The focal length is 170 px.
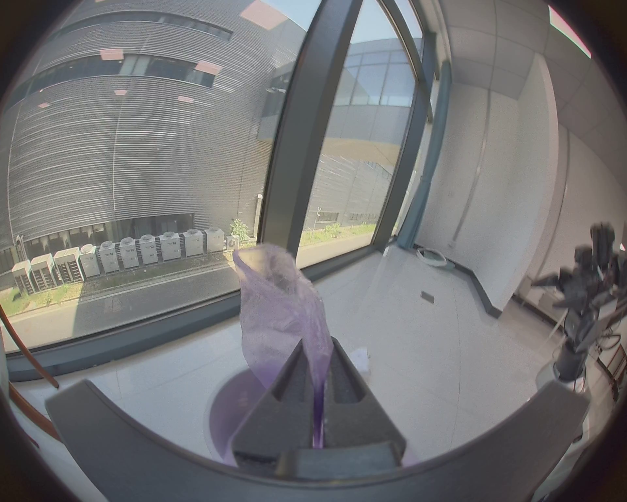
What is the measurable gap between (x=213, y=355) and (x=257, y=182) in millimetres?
613

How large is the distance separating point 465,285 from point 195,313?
246.1cm

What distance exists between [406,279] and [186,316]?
1.497 meters

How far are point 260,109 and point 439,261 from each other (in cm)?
236.0

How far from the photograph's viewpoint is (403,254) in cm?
201.0

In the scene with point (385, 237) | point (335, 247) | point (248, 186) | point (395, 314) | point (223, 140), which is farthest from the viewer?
point (385, 237)

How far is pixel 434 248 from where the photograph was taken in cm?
225.3

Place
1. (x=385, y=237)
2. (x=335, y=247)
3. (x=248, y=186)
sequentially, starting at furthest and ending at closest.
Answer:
(x=385, y=237) > (x=335, y=247) > (x=248, y=186)

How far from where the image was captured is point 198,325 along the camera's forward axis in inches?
19.83

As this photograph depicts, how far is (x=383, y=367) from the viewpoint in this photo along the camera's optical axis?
0.541 m

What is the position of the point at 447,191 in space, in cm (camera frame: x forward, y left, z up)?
(196.1, -193.6, 86.6)

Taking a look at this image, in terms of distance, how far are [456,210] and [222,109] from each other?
2.813 m

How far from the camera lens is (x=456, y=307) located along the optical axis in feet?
3.511

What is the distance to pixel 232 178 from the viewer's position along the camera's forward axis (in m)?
0.497

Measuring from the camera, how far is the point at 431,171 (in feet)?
5.932

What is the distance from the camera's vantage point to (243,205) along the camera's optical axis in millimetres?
569

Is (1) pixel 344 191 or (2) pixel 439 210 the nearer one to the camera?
(1) pixel 344 191

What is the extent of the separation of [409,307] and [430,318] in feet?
0.489

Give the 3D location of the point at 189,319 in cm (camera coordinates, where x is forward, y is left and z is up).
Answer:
(49.0, 43.2, -23.8)

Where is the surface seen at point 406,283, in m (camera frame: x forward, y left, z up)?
(1.272, -0.765, -0.260)

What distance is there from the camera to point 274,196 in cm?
56.9

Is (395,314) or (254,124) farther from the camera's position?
(395,314)

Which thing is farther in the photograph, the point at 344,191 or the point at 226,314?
the point at 344,191
